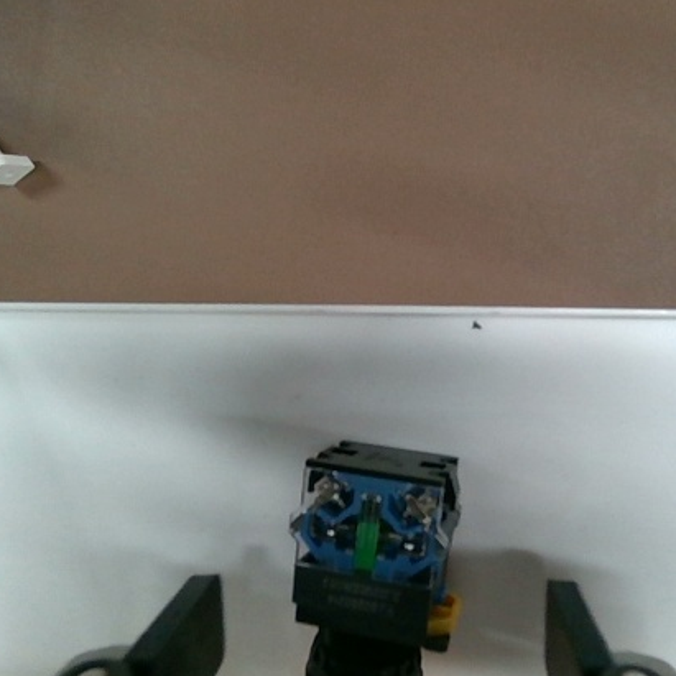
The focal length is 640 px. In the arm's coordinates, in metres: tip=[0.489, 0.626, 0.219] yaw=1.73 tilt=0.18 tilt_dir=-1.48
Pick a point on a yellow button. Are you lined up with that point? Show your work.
Yellow button: at (369, 604)
Where the gripper would land: (388, 599)
Offset right in the picture ≈ 0.004 m
Offset up in the picture ≈ 0.014 m
Picture right, in the arm's axes = (cos(yaw), sin(yaw)) = (cos(1.73), sin(1.73)) = (-0.159, 0.987)
Picture up, in the arm's axes = (-sin(yaw), cos(yaw)) = (-0.987, -0.159)
Move = offset right * picture right + offset up * picture up = 0.004 * (-0.159, 0.987) + 0.014 * (-0.987, -0.159) = (-0.014, 0.002) m
New position = tip + move = (0.489, 0.626) + (-0.014, 0.002) = (0.475, 0.628) m
Distance to move = sqrt((-0.014)^2 + 0.002^2) = 0.014 m
Lined up (within 0.02 m)? 0.014 < 0.02, so yes
